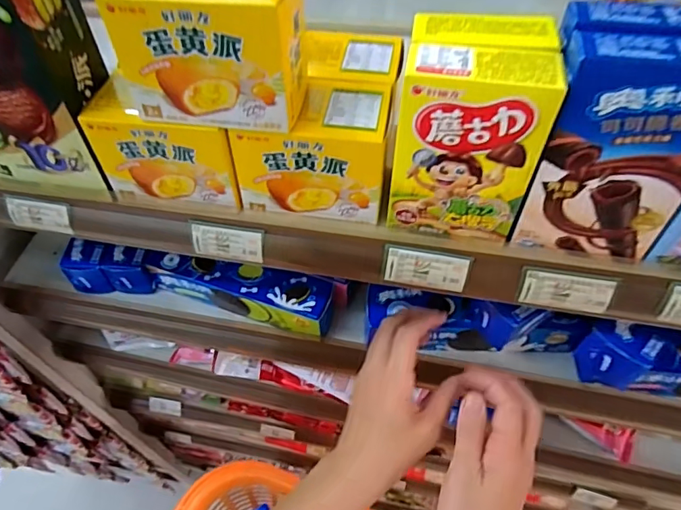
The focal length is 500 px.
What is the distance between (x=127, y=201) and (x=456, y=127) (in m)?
0.267

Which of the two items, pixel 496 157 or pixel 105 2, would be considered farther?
pixel 496 157

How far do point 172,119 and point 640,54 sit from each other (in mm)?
272

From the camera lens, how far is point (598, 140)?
0.294 meters

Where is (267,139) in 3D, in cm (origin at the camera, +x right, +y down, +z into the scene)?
(-5.1, -7.9, 33.2)

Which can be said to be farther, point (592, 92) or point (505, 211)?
point (505, 211)

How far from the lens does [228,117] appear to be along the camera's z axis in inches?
12.51

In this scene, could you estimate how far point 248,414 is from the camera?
82.2cm

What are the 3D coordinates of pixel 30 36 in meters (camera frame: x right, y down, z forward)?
(-0.193, -0.136, 0.289)

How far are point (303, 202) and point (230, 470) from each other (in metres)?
0.506

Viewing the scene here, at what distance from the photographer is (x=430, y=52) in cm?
28.8

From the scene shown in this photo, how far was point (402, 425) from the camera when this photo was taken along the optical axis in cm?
40.1

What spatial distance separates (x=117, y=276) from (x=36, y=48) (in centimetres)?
29.9

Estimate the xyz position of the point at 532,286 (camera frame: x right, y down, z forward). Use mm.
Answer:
(136, 21, 373)

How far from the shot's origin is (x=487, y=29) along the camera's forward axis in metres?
0.304

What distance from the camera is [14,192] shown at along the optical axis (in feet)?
1.340

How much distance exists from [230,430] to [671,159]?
0.884 metres

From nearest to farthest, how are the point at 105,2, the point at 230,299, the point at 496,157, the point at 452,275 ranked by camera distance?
1. the point at 105,2
2. the point at 496,157
3. the point at 452,275
4. the point at 230,299

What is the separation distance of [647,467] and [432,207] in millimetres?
482

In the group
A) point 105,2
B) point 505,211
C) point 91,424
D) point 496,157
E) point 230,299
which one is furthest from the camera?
point 91,424

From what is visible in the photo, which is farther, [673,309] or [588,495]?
[588,495]

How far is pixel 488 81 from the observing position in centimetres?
27.5

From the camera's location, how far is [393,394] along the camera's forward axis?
40.0 centimetres
